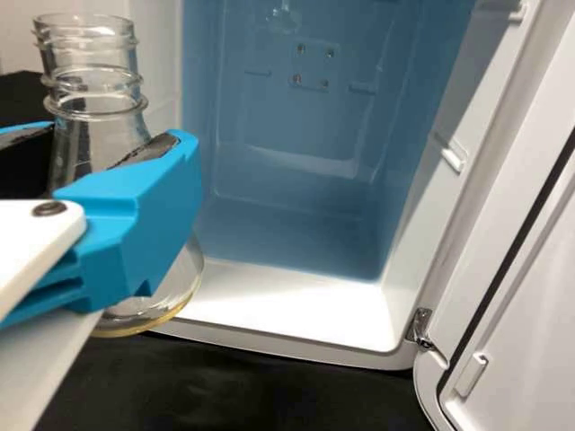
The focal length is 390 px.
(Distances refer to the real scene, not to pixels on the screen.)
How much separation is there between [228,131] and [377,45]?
7.21 inches

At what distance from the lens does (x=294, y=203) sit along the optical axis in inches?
19.60

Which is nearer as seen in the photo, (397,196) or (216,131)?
(397,196)

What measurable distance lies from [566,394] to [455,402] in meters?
0.08

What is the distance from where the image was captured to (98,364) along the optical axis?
31.0 centimetres

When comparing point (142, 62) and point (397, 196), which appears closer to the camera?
point (142, 62)

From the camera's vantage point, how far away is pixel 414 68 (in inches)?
15.25

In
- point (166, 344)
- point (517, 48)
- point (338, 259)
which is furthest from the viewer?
point (338, 259)

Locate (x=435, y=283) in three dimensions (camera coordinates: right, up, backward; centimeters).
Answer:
(11.0, -4.9, -28.7)

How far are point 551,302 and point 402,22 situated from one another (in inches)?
11.53

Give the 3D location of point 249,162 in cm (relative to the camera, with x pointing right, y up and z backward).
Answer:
(-4.2, 6.6, -47.1)

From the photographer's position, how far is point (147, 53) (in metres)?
0.24

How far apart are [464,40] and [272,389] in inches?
11.64

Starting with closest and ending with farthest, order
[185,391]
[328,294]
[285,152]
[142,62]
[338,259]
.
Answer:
[142,62]
[185,391]
[328,294]
[338,259]
[285,152]

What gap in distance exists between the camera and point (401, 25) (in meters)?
0.39

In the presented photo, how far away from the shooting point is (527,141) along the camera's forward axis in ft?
0.71

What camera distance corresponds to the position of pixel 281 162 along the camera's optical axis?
47.0 cm

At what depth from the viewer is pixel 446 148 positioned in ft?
0.92

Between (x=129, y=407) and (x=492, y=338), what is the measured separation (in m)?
0.25

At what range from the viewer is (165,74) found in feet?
0.91

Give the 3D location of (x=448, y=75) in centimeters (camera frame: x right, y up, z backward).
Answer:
(12.4, 10.6, -29.8)

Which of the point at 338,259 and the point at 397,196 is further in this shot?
the point at 338,259

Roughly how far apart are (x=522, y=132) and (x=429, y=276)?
115mm
